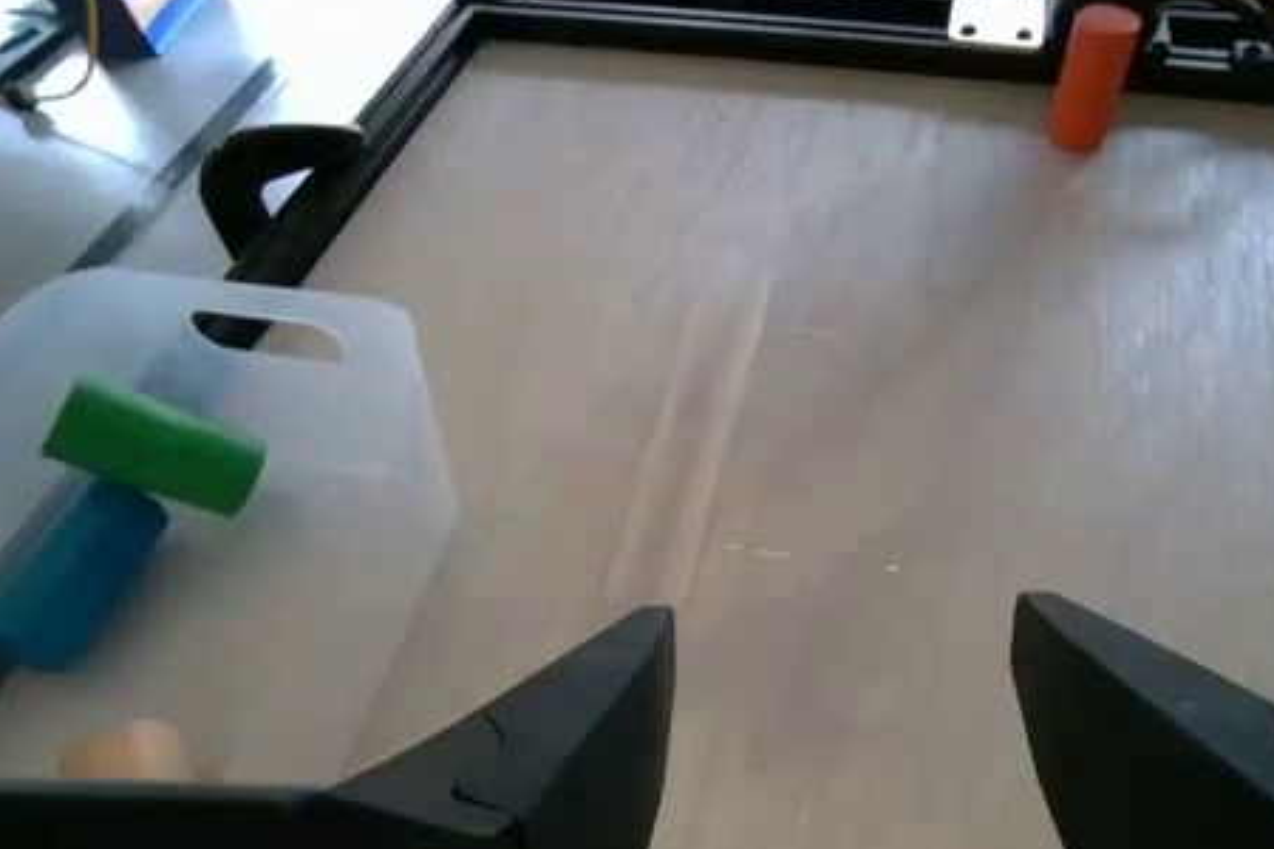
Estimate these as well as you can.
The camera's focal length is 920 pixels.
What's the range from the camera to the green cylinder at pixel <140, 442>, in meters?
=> 0.304 m.
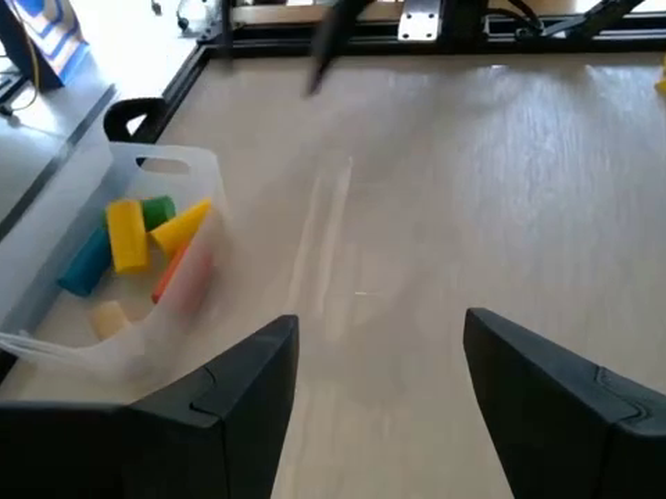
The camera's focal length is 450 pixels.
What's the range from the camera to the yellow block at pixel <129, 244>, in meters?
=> 0.386 m.
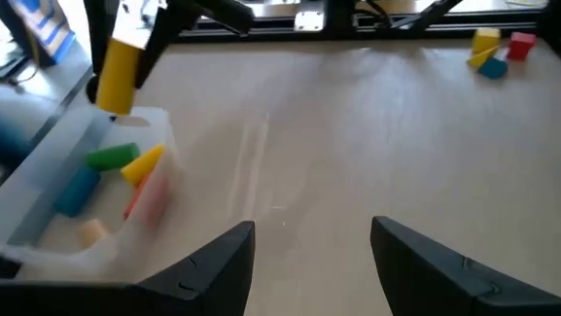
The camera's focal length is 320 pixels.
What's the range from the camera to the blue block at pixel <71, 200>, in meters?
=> 0.367 m.
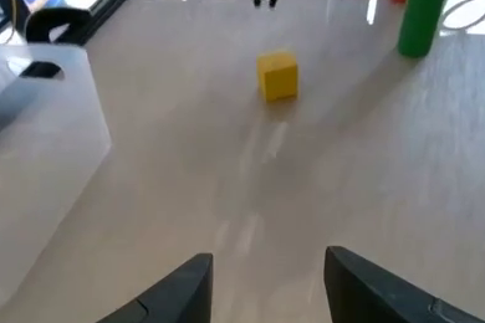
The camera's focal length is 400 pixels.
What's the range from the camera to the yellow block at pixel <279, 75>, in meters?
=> 0.344 m.
